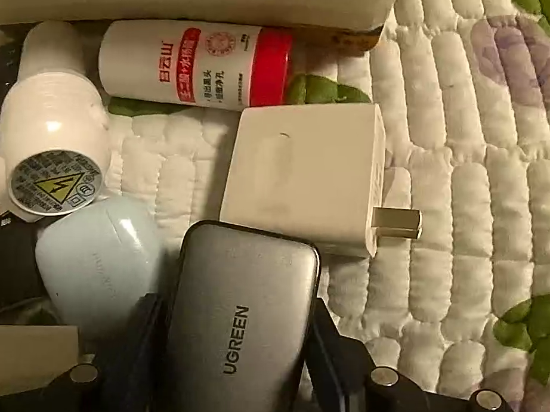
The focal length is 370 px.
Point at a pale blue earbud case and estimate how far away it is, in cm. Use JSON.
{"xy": [96, 268], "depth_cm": 12.4}
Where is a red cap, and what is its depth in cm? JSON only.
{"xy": [270, 68], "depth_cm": 12.4}
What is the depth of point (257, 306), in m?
0.100
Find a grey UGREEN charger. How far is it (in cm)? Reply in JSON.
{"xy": [244, 334], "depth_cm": 9.8}
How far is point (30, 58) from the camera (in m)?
0.139
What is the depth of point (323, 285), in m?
0.125
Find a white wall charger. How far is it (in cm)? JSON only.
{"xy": [306, 173], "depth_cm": 11.2}
